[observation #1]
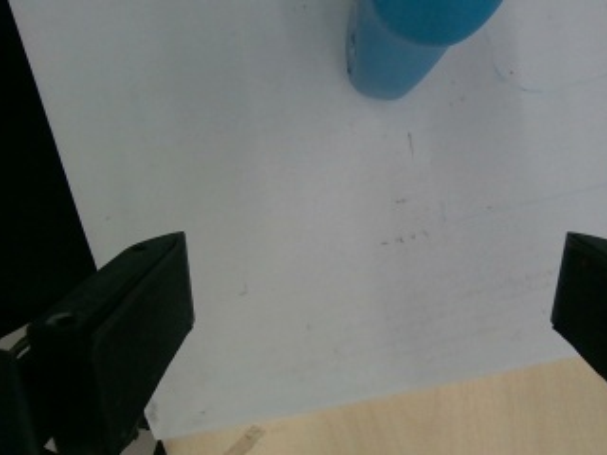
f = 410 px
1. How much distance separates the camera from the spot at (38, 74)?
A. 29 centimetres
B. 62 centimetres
A
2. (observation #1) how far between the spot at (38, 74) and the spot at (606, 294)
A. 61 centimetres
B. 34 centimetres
B
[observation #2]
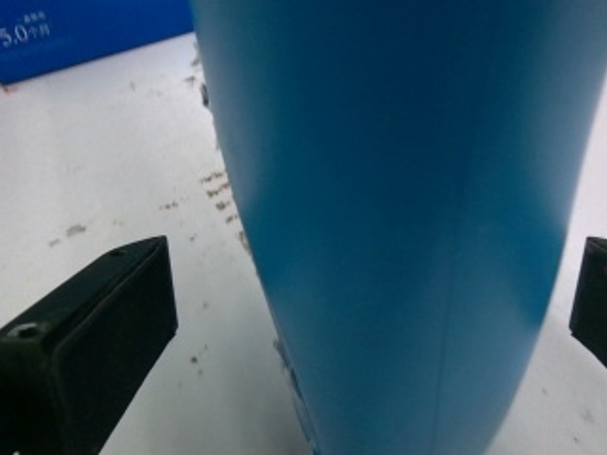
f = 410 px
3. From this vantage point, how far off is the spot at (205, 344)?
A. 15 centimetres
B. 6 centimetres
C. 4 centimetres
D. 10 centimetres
A
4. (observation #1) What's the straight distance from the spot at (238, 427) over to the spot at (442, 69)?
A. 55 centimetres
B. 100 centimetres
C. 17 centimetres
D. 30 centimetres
D
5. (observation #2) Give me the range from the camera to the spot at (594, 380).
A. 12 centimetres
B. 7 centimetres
A
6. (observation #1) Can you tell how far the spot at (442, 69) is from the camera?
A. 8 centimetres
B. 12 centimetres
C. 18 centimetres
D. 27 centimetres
D
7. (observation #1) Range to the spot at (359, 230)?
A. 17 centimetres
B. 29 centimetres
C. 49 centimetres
B
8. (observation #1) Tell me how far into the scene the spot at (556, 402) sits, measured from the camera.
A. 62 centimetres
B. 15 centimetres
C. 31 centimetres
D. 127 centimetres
C
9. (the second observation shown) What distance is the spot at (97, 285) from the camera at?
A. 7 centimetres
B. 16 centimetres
A
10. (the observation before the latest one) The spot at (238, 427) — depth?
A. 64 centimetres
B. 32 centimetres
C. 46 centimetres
B
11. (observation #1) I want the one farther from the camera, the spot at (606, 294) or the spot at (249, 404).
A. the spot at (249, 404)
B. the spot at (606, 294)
A
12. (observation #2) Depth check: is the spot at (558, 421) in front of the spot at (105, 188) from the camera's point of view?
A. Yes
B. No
A
